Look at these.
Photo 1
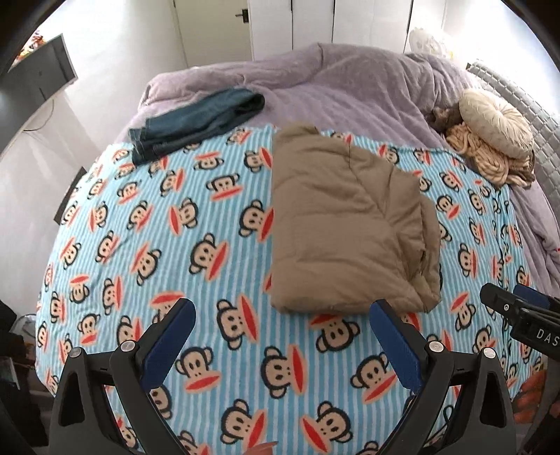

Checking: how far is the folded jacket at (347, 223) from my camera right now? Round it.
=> 28 centimetres.
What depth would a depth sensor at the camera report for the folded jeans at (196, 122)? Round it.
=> 54 centimetres.
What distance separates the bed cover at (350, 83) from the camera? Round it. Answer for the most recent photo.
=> 69 centimetres.
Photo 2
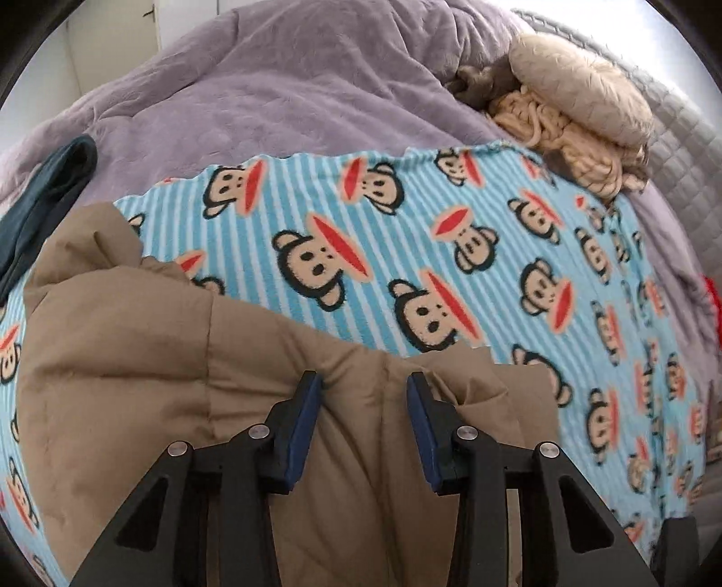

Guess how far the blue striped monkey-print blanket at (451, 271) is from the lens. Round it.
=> 25 centimetres.
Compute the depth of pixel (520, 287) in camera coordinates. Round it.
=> 25 centimetres.
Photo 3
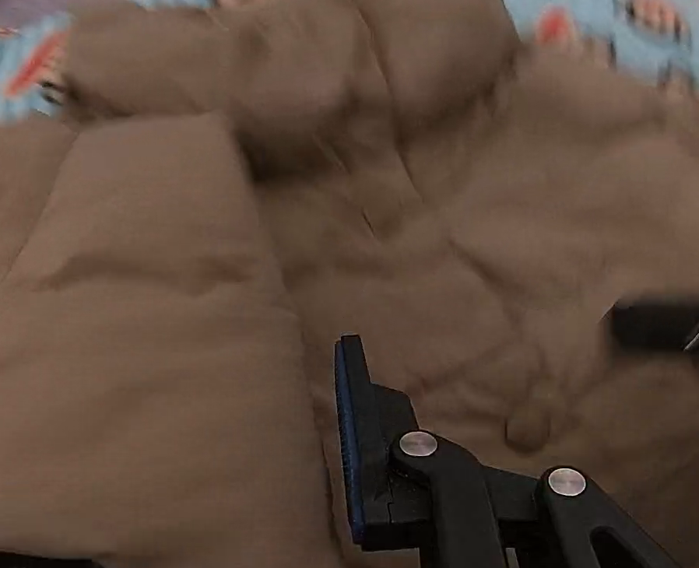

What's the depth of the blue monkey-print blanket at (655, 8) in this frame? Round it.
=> 33 centimetres.
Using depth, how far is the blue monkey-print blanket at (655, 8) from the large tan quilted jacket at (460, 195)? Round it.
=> 35 centimetres.
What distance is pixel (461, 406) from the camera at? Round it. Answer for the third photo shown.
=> 15 centimetres.
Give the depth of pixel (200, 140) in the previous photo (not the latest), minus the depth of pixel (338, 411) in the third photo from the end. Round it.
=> 4 centimetres.
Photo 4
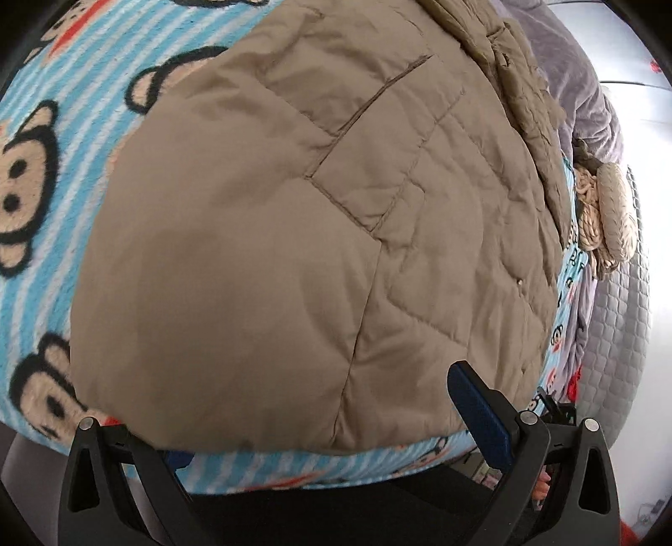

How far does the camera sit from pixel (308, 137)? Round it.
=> 8 centimetres.
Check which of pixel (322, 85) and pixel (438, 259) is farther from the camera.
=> Pixel (438, 259).
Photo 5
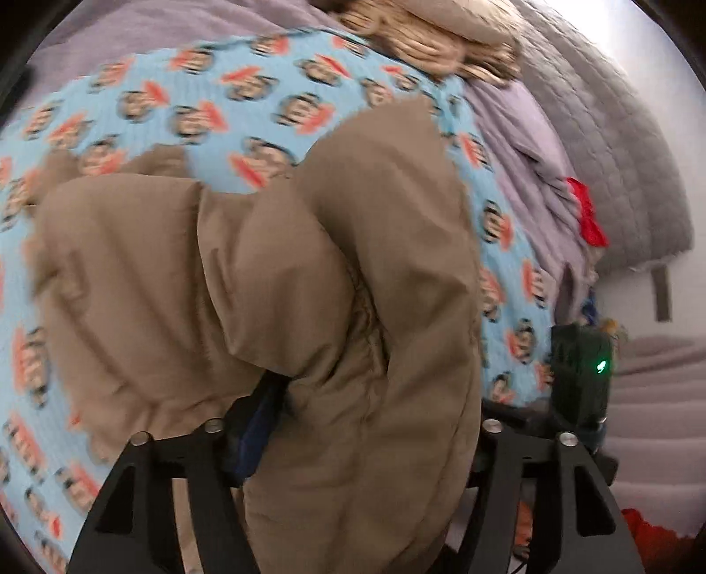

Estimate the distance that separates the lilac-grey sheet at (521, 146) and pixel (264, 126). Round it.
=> 52 centimetres.
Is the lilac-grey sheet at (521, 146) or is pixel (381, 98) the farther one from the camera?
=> The lilac-grey sheet at (521, 146).
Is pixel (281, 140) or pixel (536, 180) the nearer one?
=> Pixel (281, 140).
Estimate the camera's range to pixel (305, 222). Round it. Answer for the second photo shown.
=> 24 centimetres.
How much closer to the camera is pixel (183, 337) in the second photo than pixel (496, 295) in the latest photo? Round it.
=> 28 centimetres.
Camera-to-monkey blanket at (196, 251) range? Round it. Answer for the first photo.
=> 37 centimetres.
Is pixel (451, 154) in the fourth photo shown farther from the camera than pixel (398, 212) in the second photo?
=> No.
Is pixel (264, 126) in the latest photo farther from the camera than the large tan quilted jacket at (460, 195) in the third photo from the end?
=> Yes.
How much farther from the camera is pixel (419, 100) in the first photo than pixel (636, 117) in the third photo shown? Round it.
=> 38 centimetres.
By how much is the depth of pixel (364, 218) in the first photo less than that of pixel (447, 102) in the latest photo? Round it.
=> 10 centimetres.
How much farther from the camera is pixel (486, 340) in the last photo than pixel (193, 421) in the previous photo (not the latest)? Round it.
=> 31 centimetres.
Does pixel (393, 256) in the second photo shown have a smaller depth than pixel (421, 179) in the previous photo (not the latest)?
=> No.
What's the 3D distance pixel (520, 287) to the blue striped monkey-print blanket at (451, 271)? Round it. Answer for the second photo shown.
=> 8 centimetres.
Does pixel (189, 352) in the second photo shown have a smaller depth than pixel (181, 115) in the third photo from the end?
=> Yes.
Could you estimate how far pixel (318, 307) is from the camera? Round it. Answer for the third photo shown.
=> 17 centimetres.
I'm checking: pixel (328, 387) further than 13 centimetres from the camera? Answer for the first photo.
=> Yes.
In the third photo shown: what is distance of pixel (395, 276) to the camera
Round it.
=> 18 centimetres.
